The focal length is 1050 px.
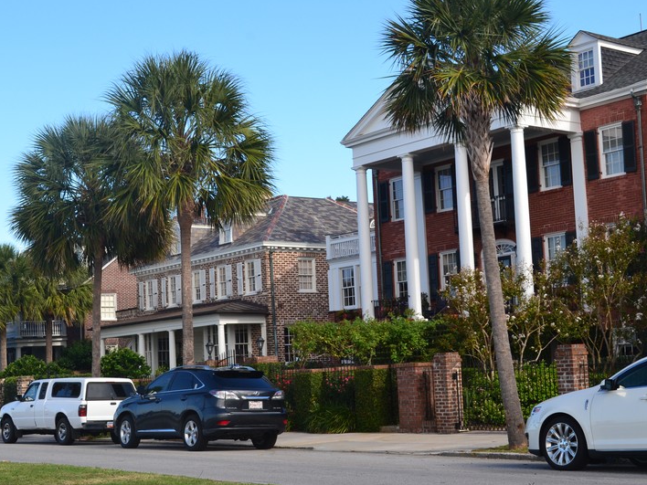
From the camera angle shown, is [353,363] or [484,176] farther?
[353,363]

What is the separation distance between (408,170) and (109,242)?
11.1m

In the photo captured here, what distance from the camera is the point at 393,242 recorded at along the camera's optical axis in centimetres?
4118

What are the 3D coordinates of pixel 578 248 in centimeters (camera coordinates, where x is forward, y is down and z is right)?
(2853, 17, 696)

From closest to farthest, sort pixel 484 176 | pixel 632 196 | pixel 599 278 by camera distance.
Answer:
pixel 484 176
pixel 599 278
pixel 632 196

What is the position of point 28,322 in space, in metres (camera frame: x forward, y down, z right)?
(70.09, 5.35, -19.61)

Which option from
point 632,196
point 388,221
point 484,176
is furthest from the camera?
point 388,221

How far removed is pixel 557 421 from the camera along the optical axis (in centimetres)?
1444

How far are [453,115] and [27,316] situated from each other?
4563 cm

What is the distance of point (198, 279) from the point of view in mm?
55558

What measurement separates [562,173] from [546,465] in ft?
66.2

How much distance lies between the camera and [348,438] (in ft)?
78.5

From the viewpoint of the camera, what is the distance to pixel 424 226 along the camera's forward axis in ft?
130

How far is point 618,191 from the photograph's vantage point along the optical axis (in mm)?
32503

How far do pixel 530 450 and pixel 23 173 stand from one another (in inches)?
853

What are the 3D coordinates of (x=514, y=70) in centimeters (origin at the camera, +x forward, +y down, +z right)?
(1900, -312, 348)

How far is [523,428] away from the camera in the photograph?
17938 mm

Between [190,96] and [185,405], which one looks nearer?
[185,405]

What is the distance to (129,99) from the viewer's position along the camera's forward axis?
92.5 feet

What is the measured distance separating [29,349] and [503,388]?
195ft

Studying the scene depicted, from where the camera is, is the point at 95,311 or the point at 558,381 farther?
the point at 95,311

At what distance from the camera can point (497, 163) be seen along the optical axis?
121 ft

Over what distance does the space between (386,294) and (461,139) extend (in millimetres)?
21668
